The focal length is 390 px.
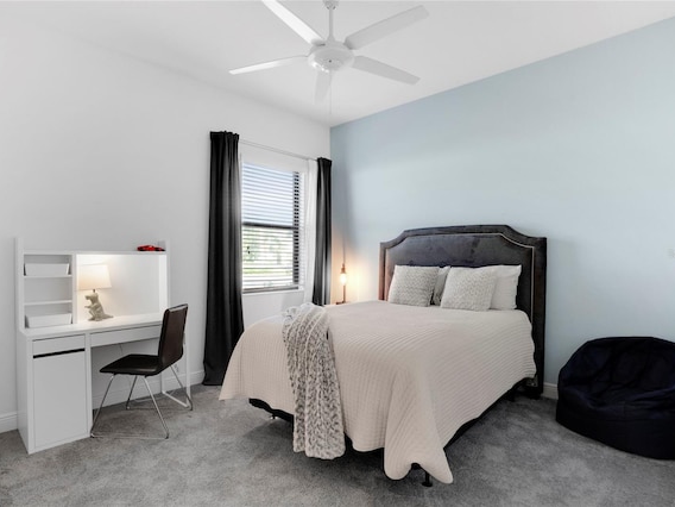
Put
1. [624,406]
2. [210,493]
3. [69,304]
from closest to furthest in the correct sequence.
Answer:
1. [210,493]
2. [624,406]
3. [69,304]

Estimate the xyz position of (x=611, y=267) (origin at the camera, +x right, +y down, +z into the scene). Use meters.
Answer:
(2.09, 0.10, 3.04)

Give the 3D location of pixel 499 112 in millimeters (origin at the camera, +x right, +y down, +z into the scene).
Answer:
(1482, -1289, 3624)

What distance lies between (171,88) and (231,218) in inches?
49.4

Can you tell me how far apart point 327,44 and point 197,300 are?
2524 mm

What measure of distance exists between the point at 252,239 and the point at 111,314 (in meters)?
1.54

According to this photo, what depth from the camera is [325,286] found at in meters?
4.73

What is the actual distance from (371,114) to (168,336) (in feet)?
10.9

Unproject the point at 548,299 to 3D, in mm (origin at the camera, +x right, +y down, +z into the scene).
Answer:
(1766, 383, 3327)

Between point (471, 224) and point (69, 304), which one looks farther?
point (471, 224)

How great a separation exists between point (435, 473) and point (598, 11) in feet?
10.1

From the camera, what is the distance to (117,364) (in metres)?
2.67

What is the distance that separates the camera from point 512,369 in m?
2.79

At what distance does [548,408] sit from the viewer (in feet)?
9.96

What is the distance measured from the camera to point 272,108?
4.30 meters

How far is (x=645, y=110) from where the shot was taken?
9.49 feet

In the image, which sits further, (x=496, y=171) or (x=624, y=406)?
(x=496, y=171)

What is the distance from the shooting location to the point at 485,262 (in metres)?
3.56

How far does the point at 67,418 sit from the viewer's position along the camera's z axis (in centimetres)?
247

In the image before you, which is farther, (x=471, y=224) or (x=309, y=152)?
(x=309, y=152)

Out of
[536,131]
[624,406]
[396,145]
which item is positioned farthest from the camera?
[396,145]

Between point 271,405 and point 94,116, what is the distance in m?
2.58

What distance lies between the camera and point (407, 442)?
5.81ft
